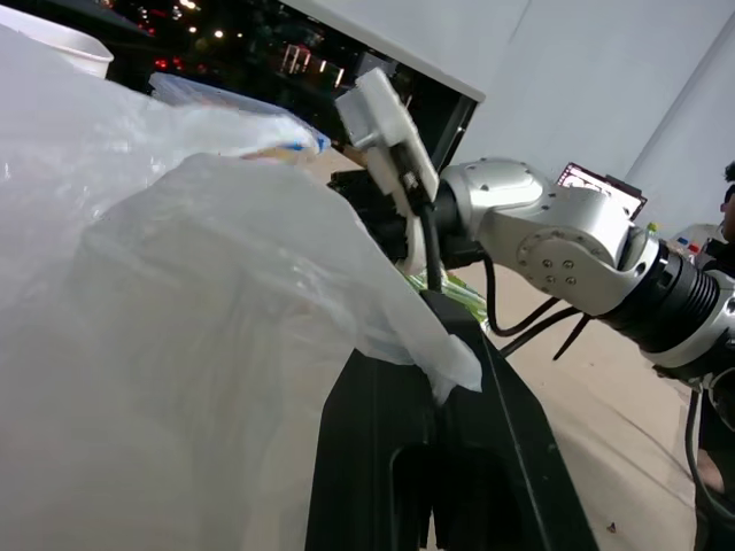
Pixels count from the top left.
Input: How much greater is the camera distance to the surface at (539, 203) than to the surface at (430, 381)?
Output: approximately 194 millimetres
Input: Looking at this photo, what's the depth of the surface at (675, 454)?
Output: approximately 390 millimetres
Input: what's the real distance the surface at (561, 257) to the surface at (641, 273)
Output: approximately 42 millimetres
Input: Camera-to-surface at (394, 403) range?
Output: approximately 62 millimetres
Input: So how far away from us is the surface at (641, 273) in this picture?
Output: approximately 241 millimetres
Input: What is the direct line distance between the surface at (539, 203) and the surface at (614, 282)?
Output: approximately 59 millimetres
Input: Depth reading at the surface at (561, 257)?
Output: approximately 249 millimetres
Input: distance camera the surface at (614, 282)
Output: approximately 243 millimetres
